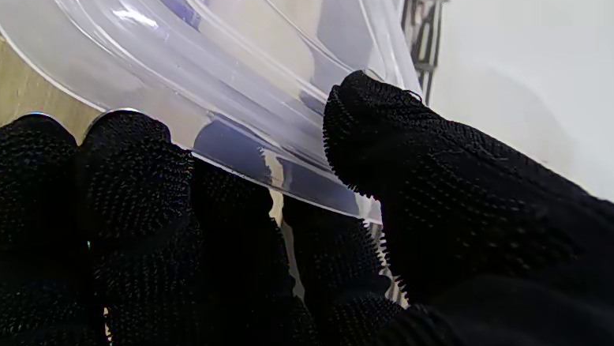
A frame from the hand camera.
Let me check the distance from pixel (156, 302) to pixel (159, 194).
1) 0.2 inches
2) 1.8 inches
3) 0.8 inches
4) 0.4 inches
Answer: 3) 0.8 inches
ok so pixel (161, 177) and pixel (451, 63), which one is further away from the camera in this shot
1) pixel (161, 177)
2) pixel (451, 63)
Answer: 2) pixel (451, 63)
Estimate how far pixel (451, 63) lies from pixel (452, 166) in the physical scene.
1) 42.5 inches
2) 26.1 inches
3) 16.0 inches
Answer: 3) 16.0 inches
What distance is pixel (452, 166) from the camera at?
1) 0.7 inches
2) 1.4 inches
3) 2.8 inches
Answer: 3) 2.8 inches
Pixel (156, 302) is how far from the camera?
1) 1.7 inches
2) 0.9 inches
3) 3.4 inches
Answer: 3) 3.4 inches
